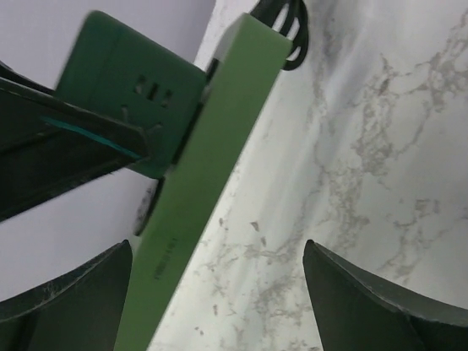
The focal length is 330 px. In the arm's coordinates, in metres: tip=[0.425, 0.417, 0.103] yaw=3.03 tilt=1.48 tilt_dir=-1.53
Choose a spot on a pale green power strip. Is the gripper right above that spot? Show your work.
Pale green power strip: pixel (252, 52)
Going straight down, the gripper lands at: (346, 277)
Error right in the image ≈ 0.044 m (as if seen from straight overhead; perspective puts the point's pixel left of the landing spot)
Error up in the image ≈ 0.081 m
Image right, in the arm's axes = (cos(yaw), sin(yaw)) = (cos(3.03), sin(3.03)) = (-0.994, 0.111)
Image up, in the arm's axes = (-sin(yaw), cos(yaw)) = (-0.111, -0.994)
Move = error right × image right + error up × image up = 0.044 × (-0.994, 0.111) + 0.081 × (-0.111, -0.994) = (-0.053, -0.076) m
Target = tip + move = (0.425, 0.417) + (-0.053, -0.076) = (0.372, 0.341) m
Length of the move = √((-0.053)² + (-0.076)²) = 0.093 m
Lined up (within 0.02 m)? 0.093 ≥ 0.02, so no
